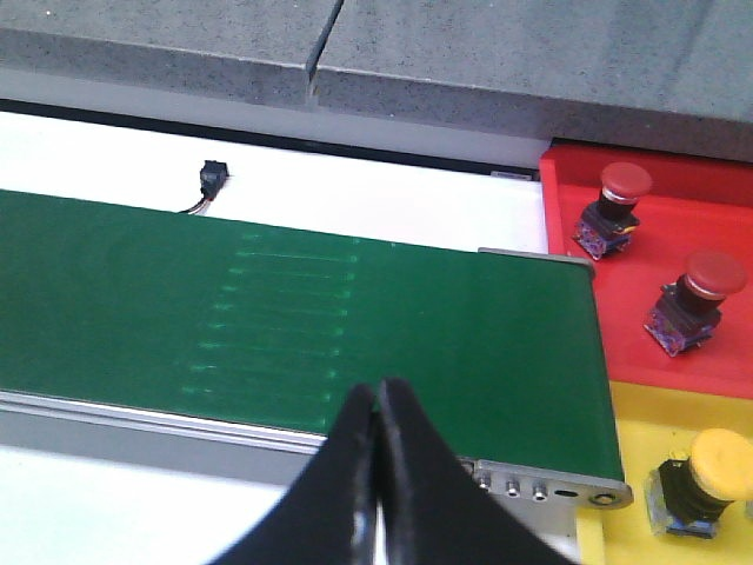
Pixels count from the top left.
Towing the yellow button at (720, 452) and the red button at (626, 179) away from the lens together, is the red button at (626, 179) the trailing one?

No

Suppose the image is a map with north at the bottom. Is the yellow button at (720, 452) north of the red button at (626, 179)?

Yes

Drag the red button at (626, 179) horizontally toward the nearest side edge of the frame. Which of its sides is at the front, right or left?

Right

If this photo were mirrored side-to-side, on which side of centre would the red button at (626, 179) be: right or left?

Left

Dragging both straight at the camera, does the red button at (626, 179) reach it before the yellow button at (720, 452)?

No

